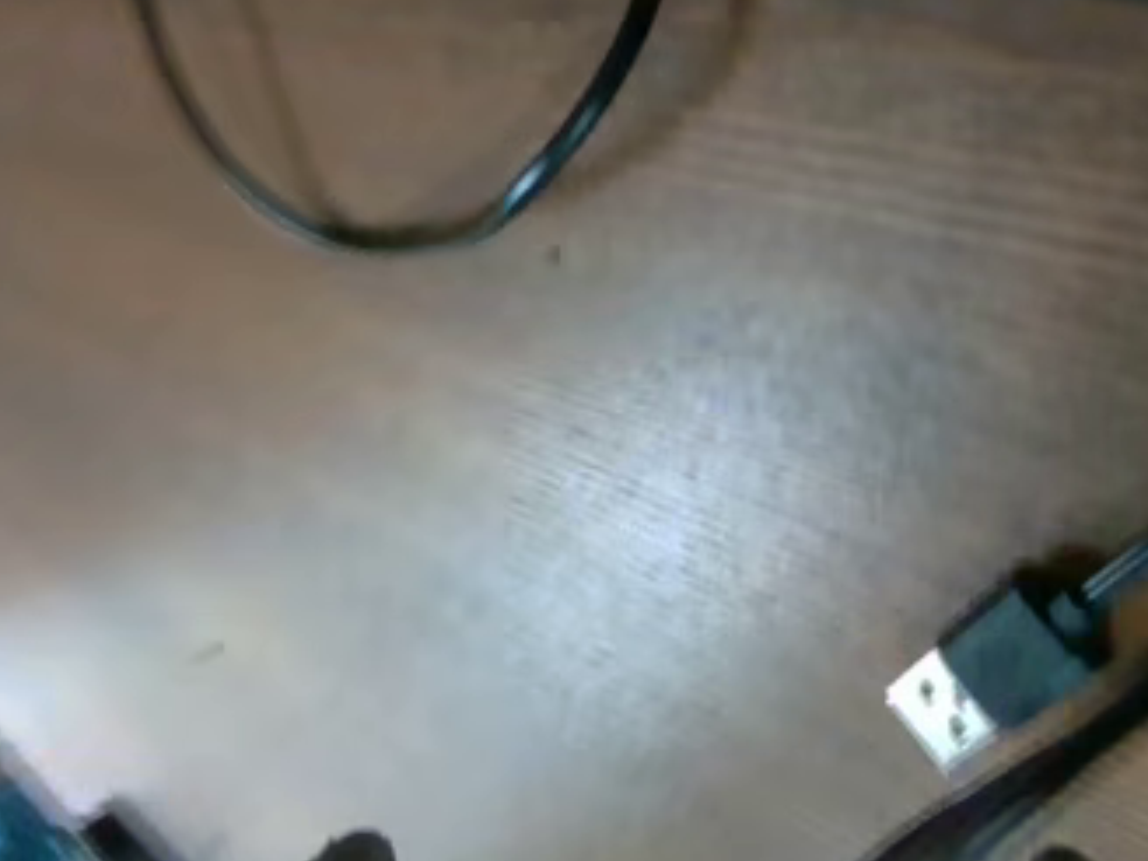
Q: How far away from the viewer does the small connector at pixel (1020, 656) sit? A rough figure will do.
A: 0.13 m
